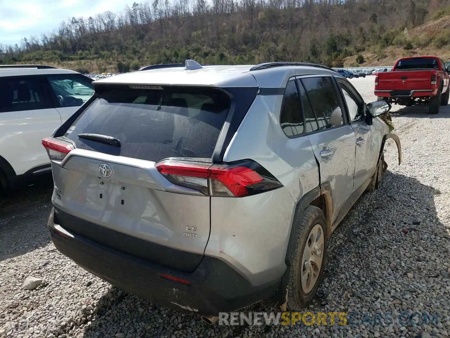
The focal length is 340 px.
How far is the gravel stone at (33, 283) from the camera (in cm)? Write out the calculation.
Edge pixels: (23, 282), (41, 282)
Real size ≈ 16.6 cm
Apparent size = 41 − 23 = 18 px
Depth = focal length × real size ÷ apparent size = 340 × 16.6 ÷ 18 = 313.6 cm
